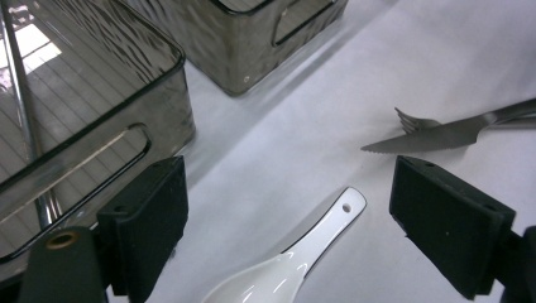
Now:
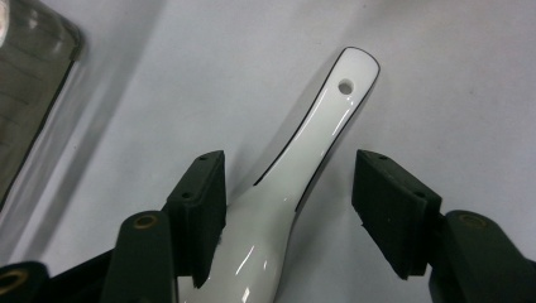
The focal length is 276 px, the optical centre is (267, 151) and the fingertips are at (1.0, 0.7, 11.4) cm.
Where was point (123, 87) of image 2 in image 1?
[208, 169]
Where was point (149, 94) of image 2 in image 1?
[224, 178]
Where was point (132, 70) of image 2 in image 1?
[218, 160]
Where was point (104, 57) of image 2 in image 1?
[202, 148]
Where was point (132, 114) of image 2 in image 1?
[208, 187]
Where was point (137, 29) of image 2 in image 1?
[228, 139]
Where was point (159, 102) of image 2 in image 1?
[229, 185]
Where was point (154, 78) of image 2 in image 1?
[230, 170]
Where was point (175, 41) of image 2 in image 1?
[249, 152]
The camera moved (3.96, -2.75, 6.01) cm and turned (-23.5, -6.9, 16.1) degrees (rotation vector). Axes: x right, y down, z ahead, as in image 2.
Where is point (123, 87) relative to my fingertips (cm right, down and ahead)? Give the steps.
In image 1: (208, 169)
Lens distortion: small
Without the rotation = (208, 169) rotated by (23.5, 6.9, -16.1) degrees = (231, 66)
Disparity in x = 231 - 123 = 108 px
Pixels from centre = 231 - 267 = -36 px
Depth = (focal length * move right - pixels from centre * move ahead) / disparity = (276 * 3.96 - (-36) * 6.01) / 108 = (1092.96 - (-216.36)) / 108 = 1309.32 / 108 = 12.1 cm
Right of the camera = (x - centre x) * depth / focal length = (123 - 267) * 12.1 / 276 = -6.3 cm
Down from the camera = (y - centre y) * depth / focal length = (87 - 151) * 12.1 / 276 = -2.8 cm
Offset = (right, down, depth) - fingertips = (-6.3, -2.8, 12.1) - (1.0, 0.7, 11.4) = (-7.3, -3.5, 0.7) cm
Between the fingers? no
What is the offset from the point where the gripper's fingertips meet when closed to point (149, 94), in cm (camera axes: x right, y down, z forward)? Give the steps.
In image 1: (224, 178)
Lens distortion: small
Without the rotation = (224, 178) rotated by (23.5, 6.9, -16.1) degrees = (250, 70)
Disparity in x = 250 - 149 = 101 px
Pixels from centre = 250 - 267 = -17 px
Depth = (focal length * move right - pixels from centre * move ahead) / disparity = (276 * 3.96 - (-17) * 6.01) / 101 = (1092.96 - (-102.17)) / 101 = 1195.13 / 101 = 11.8 cm
Right of the camera = (x - centre x) * depth / focal length = (149 - 267) * 11.8 / 276 = -5.0 cm
Down from the camera = (y - centre y) * depth / focal length = (94 - 151) * 11.8 / 276 = -2.4 cm
Offset = (right, down, depth) - fingertips = (-5.0, -2.4, 11.8) - (1.0, 0.7, 11.4) = (-6.0, -3.1, 0.4) cm
Between the fingers? no
